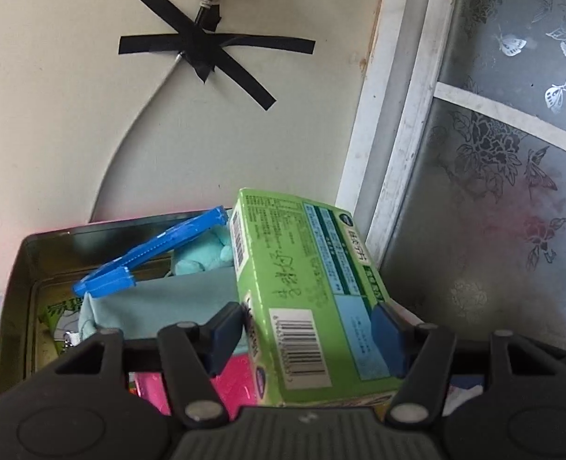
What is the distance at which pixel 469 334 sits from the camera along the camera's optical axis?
44.8cm

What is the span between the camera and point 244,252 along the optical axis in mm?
157

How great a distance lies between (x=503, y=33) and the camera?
32.2 centimetres

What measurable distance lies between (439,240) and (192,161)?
1.166ft

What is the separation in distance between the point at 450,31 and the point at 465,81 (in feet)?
0.258

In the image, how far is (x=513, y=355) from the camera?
0.078 meters

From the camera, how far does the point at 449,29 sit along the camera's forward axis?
0.383 metres

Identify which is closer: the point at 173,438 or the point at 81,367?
the point at 173,438

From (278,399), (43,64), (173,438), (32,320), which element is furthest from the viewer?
(32,320)

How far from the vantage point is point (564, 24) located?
249mm

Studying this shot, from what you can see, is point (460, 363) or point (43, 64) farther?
point (43, 64)

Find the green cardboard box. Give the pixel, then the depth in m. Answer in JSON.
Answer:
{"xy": [307, 284], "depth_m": 0.150}

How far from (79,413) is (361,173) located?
1.604 ft

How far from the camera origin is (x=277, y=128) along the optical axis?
0.426 metres

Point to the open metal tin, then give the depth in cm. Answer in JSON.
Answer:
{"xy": [20, 302], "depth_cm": 24.1}

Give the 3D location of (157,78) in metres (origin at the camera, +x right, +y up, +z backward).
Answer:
(-0.128, 0.151, -0.310)

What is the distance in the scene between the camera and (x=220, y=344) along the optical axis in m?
0.111

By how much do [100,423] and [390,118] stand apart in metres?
0.497

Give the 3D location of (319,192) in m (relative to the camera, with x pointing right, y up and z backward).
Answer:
(0.056, 0.057, -0.524)
